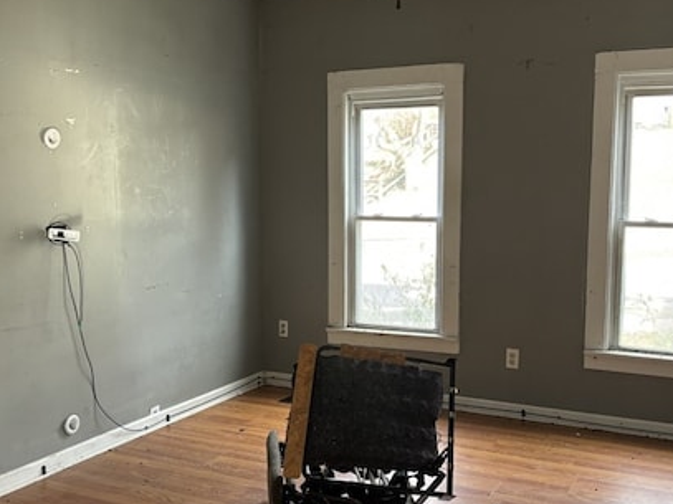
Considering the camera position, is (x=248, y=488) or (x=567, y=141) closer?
(x=248, y=488)

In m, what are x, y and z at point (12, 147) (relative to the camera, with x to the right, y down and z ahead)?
(-1.40, -0.45, 3.34)

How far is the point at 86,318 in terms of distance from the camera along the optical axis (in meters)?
3.76

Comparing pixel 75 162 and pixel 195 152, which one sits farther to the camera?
pixel 195 152

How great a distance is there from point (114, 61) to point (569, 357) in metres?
2.89

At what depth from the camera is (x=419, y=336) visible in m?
4.54

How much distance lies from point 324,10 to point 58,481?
10.1 ft

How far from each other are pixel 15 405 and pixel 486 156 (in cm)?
274

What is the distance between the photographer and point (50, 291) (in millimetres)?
3544

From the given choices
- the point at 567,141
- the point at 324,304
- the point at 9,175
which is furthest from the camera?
the point at 324,304

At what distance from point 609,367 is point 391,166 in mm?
1755

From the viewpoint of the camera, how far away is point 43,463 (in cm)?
354

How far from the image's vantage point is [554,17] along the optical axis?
13.2 feet

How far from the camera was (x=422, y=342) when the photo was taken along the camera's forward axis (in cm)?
452

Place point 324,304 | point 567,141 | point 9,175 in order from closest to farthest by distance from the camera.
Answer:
point 9,175, point 567,141, point 324,304

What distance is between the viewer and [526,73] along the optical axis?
4.13m

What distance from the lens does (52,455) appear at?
3.59 m

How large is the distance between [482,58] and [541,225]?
1011 millimetres

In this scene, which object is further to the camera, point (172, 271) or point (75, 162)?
point (172, 271)

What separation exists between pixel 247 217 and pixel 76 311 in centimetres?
149

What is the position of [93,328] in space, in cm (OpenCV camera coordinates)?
(-121, 38, 381)

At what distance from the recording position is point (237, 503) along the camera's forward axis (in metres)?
3.19

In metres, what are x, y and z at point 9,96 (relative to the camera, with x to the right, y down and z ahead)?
(-1.41, -0.67, 3.33)
